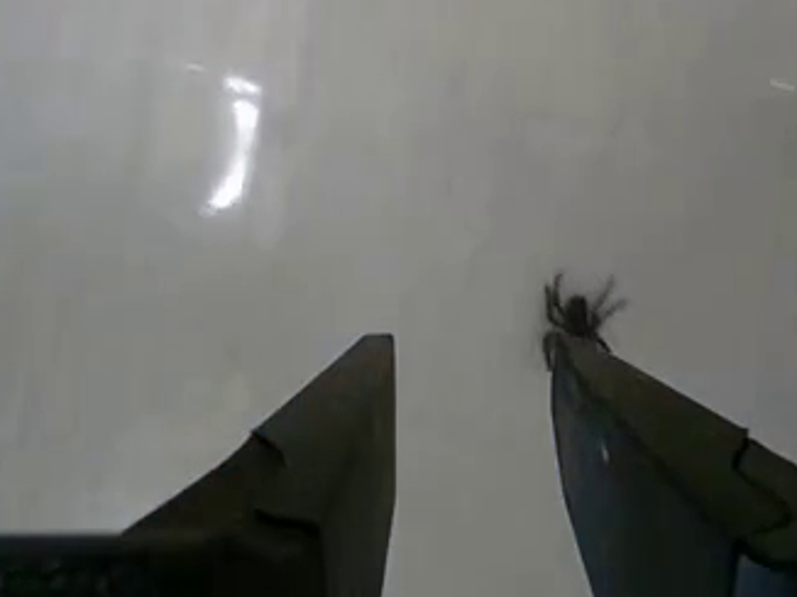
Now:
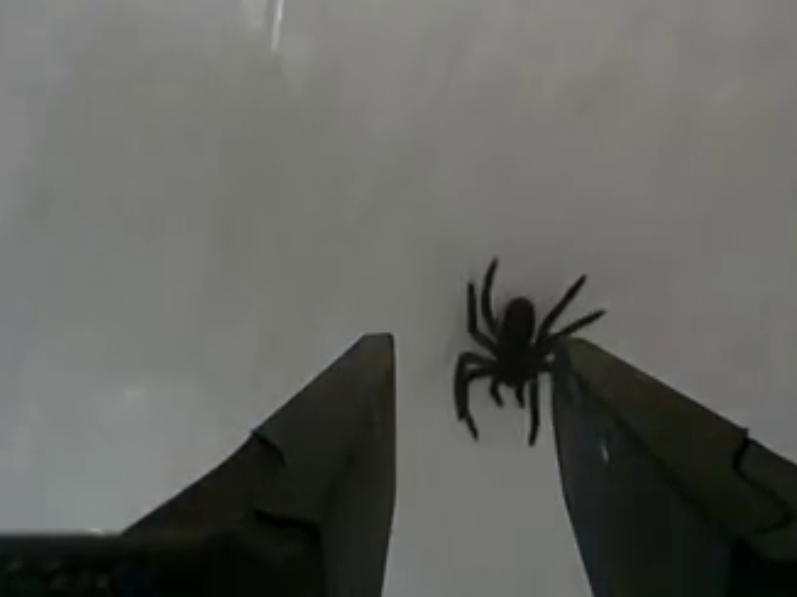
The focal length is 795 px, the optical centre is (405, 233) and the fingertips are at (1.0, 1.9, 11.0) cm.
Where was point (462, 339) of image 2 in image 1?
[543, 323]
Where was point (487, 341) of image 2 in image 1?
[561, 324]
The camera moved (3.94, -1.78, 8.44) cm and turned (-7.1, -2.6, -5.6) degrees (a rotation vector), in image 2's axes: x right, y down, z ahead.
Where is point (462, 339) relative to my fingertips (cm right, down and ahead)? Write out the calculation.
Same point in image 1: (543, 323)
Lens distortion: small
Corrected for the turn = (543, 323) rotated by (7.1, 2.6, 5.6) degrees = (575, 239)
Parallax in x = 575 - 462 = 113 px
Pixels from centre = 575 - 405 = 170 px
Depth = (focal length * move right - pixels from centre * move ahead) / parallax = (795 * 3.94 - 170 * 8.44) / 113 = (3132.3 - 1434.8) / 113 = 1697.5 / 113 = 15.0 cm
Right of the camera = (x - centre x) * depth / focal length = (462 - 405) * 15.0 / 795 = 1.1 cm
Down from the camera = (y - centre y) * depth / focal length = (339 - 233) * 15.0 / 795 = 2.0 cm
Offset = (right, down, depth) - fingertips = (1.1, 2.0, 15.0) - (1.0, 1.9, 11.0) = (0.1, 0.1, 4.0) cm
Between the fingers? no
